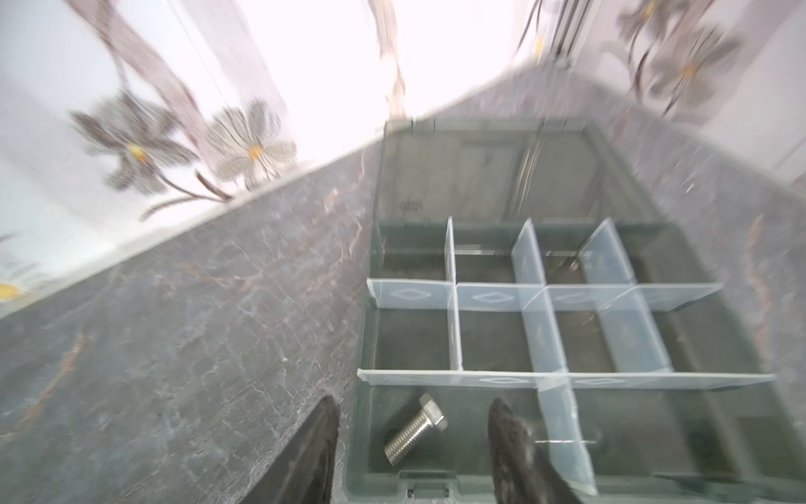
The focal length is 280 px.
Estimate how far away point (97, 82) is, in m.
0.241
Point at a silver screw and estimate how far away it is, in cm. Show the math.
Location: (429, 417)
Opposite edges: (383, 448), (439, 408)
Size in the image = √((439 - 383)² + (448 - 408)²) = 69 px
True size ≈ 4.9 cm
Depth = focal length × true size / size in the image = 280 × 4.9 / 69 = 19.9 cm
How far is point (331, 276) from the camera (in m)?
0.289
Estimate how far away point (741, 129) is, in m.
0.418
